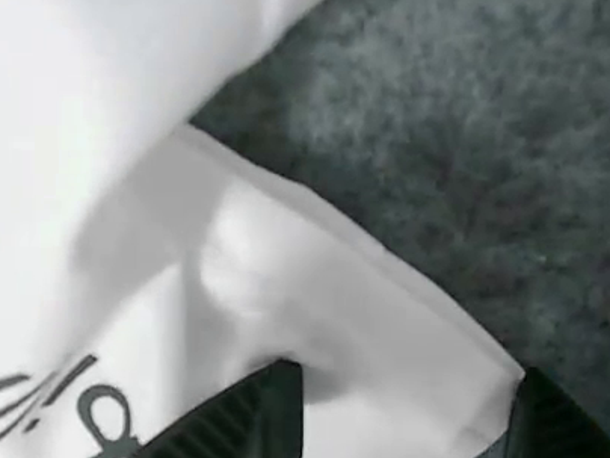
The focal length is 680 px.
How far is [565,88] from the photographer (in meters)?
0.101

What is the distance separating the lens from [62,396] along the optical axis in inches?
5.25

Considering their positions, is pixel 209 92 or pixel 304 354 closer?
pixel 209 92

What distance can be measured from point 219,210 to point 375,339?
0.036 meters

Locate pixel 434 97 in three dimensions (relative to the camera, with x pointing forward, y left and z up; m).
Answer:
(0.104, -0.020, 0.020)

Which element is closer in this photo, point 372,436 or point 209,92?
point 209,92

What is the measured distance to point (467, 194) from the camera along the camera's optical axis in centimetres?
10.9

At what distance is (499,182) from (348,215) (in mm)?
25

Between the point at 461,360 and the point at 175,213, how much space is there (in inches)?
2.23

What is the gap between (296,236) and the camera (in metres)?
0.114

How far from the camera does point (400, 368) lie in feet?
0.403

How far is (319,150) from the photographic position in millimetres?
109

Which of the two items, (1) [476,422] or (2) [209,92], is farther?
(1) [476,422]

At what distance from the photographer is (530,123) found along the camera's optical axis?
0.339 ft

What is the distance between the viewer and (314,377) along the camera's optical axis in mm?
127

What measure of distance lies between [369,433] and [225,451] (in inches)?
1.47

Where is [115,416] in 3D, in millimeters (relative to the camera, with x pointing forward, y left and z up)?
(134, 37, -37)
